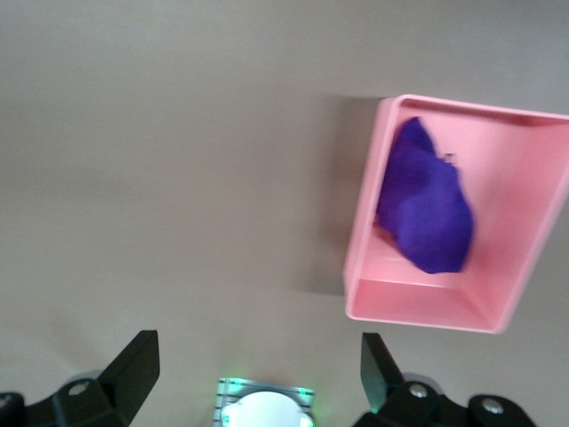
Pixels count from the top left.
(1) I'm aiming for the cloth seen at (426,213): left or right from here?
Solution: Confirmed: right.
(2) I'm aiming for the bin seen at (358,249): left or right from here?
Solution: Confirmed: right.
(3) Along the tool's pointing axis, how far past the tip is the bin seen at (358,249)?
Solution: 32 cm or so.
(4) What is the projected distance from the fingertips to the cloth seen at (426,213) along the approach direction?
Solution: 36 cm along the approach axis.
